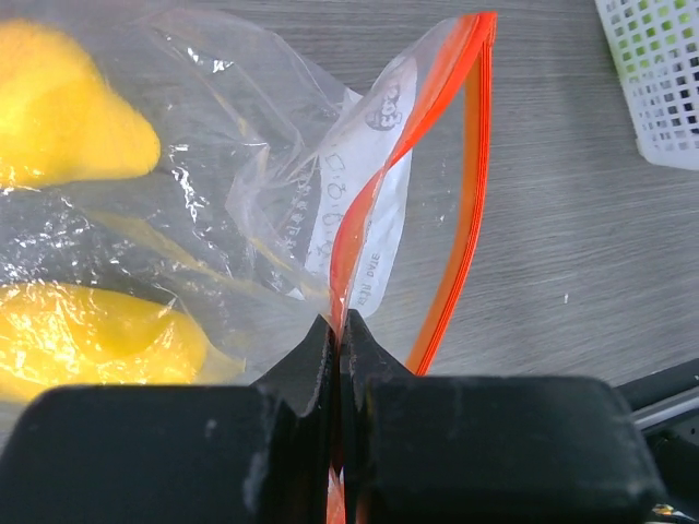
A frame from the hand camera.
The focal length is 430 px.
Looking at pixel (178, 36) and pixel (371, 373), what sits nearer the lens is pixel (371, 373).
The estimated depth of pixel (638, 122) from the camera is 37.4 cm.
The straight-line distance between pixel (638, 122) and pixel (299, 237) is 32.0 cm.
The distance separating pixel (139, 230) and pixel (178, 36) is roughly 11.8 cm.
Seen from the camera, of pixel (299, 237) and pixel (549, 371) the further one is pixel (549, 371).
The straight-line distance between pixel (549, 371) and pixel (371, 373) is 33.9 cm.
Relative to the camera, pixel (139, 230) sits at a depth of 25.3 cm.
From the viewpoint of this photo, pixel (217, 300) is 27.0 cm away.
